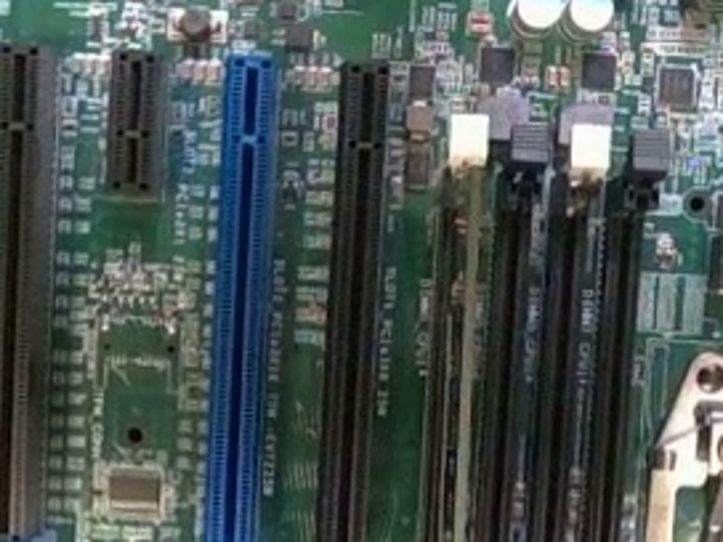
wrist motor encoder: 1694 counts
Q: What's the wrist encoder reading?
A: The wrist motor encoder reads 1694 counts.
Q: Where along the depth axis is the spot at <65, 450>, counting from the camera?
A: 19.3 cm
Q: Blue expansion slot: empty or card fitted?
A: Empty, no card fitted.
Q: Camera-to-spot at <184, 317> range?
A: 19.4 cm
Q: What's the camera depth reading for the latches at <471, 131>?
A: 17.7 cm
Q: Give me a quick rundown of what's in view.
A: Close view of a green circuit board, looks like a computer motherboard. Black and blue expansion slots run vertically on the left and centre, with memory slots that have white and black end latches to their right. A metal bracket shows at the lower right edge, and small components are spread around the board.
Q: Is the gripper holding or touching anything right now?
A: No gripper is visible in the frame, so I can't see it holding or touching anything.
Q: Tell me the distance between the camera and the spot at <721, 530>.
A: 19.3 cm
